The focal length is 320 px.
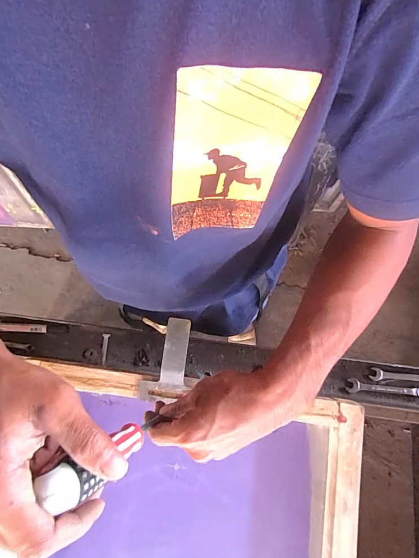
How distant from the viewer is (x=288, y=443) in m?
0.43

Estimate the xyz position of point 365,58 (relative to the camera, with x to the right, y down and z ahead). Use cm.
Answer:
(8.0, -11.3, 16.2)

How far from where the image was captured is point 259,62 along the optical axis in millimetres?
168

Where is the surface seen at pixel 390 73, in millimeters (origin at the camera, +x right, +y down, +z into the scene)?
(96, -109, 167)

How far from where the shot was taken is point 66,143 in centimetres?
21.2

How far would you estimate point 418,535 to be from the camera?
100.4 cm

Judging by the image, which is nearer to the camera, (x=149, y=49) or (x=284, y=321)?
(x=149, y=49)

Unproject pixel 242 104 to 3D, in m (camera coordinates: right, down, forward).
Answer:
(0.019, -0.101, 0.186)

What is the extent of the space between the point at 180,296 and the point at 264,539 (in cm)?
33.8

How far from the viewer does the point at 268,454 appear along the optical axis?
1.411ft

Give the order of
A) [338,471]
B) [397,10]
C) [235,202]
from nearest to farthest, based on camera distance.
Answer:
[397,10] → [235,202] → [338,471]

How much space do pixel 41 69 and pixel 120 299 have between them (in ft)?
0.90

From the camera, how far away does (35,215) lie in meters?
1.40

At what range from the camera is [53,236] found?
59.17 inches

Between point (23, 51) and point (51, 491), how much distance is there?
0.785 feet

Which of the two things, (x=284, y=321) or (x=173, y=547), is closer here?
(x=173, y=547)

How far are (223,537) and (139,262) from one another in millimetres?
380

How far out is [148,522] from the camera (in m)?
0.42

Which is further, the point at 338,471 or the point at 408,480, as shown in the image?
the point at 408,480

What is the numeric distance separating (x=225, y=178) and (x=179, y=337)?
24.0 cm

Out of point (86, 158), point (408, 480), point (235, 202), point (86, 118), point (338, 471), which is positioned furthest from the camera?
point (408, 480)

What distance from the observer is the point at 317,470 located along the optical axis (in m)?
0.42

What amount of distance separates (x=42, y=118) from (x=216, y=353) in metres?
0.41
